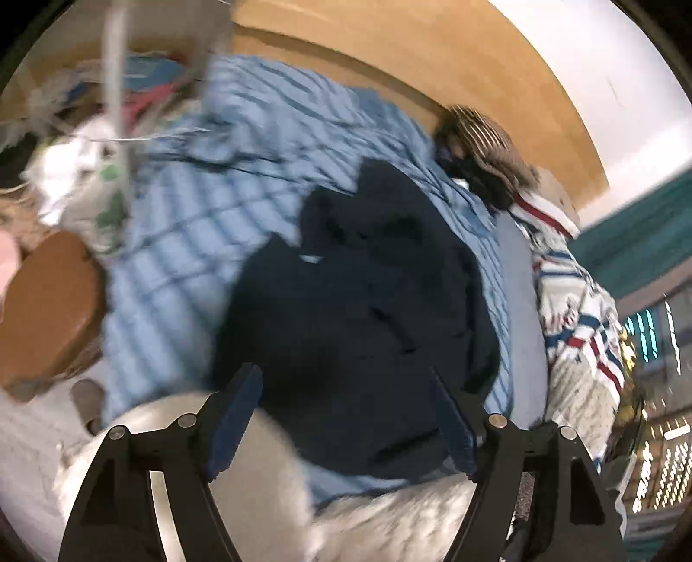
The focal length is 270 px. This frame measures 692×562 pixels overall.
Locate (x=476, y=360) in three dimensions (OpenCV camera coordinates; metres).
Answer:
(0.207, 0.104, 0.361)

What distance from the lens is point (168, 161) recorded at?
29.1 cm

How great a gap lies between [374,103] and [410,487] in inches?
28.83

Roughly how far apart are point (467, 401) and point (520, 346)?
24.54 inches

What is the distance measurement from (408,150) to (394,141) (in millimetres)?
37

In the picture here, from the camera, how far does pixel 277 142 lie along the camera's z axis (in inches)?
13.15

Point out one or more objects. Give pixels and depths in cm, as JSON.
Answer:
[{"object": "dark navy garment", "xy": [359, 311], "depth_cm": 32.4}]

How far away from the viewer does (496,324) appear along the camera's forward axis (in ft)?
1.67

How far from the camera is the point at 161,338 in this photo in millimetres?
232

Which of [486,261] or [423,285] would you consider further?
[486,261]

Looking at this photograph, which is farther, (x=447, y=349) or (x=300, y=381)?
(x=447, y=349)

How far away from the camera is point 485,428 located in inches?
2.65

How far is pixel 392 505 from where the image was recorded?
229mm

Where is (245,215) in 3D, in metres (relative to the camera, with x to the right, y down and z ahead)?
(-0.123, -0.100, 0.317)

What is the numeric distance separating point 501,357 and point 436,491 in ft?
1.17

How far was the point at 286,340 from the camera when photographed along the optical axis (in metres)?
0.28

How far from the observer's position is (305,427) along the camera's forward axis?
262 millimetres

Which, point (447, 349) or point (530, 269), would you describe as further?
point (530, 269)
